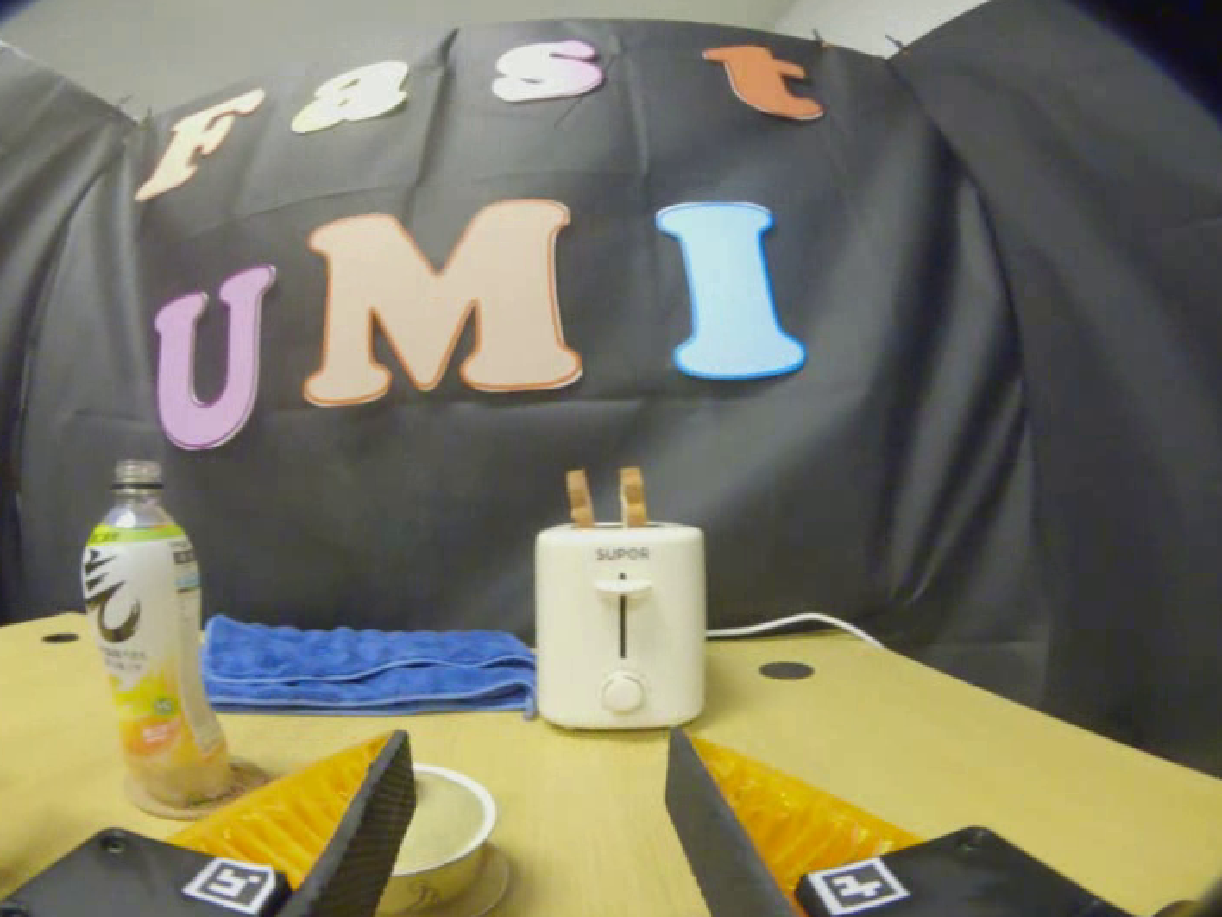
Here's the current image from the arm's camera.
For my lab report, what is the width of the white toaster at (618, 570)? A rough figure will do. Tell me briefly. Answer: About 13cm, judging by the image.
